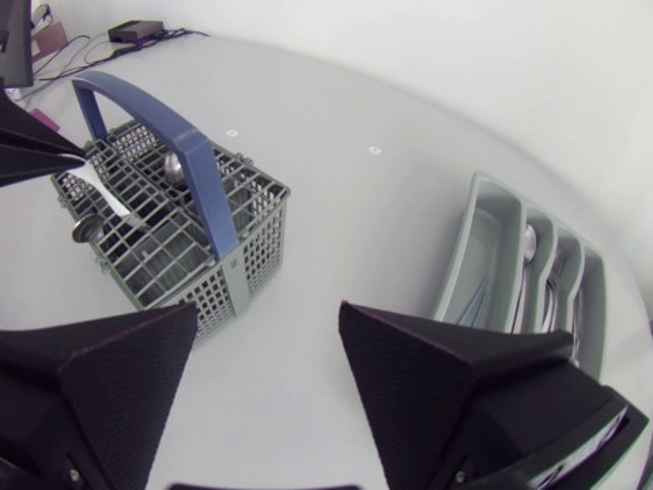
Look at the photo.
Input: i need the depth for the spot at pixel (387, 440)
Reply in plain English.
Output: Along the camera's viewing axis, the spot at pixel (387, 440) is 0.08 m out.
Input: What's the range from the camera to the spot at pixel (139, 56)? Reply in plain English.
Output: In camera coordinates, the spot at pixel (139, 56) has a depth of 0.67 m.
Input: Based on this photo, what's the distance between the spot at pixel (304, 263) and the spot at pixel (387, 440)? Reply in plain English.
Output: A straight line from the spot at pixel (304, 263) to the spot at pixel (387, 440) would be 0.28 m long.
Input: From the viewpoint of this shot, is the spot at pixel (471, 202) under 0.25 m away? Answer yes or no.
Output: No
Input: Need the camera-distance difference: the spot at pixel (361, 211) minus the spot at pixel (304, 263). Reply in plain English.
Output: Depth-wise, the spot at pixel (361, 211) exceeds the spot at pixel (304, 263) by 0.05 m.
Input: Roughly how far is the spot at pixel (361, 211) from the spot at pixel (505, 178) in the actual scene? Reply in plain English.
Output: The straight-line distance between the spot at pixel (361, 211) and the spot at pixel (505, 178) is 0.32 m.
